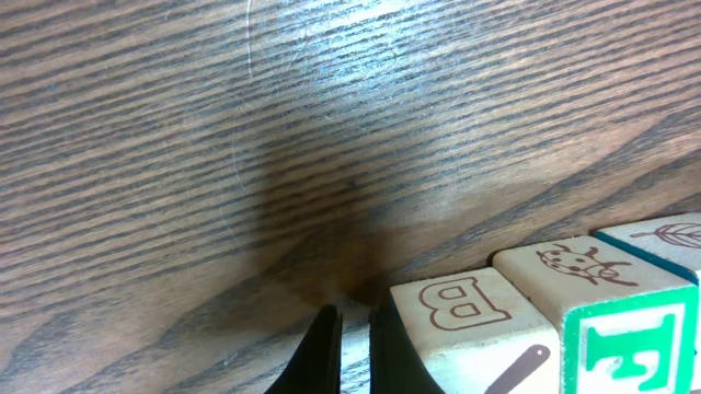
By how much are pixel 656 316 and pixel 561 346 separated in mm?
20

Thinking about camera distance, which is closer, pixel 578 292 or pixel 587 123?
pixel 578 292

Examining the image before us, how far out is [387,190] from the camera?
0.097 metres

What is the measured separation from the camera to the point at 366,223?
0.322 feet

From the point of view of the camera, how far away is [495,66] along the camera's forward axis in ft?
0.302

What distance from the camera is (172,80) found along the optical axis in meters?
0.089

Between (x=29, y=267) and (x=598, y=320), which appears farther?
(x=29, y=267)

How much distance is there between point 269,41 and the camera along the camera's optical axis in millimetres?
88

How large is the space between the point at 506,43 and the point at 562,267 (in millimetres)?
58

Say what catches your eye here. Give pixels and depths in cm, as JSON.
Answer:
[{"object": "animal block", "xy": [578, 268], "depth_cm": 8.4}, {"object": "teal-edged leaf block", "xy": [661, 234], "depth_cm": 9.1}]

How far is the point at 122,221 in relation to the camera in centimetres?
9.5

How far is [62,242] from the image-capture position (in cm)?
9.5

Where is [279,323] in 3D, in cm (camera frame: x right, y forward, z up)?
(-2.1, 10.2, -3.6)

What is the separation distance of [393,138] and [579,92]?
5.2 centimetres

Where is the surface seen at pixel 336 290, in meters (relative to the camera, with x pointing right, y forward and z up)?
(-0.004, 0.101, -0.026)

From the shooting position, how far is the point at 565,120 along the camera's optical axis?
0.096 m
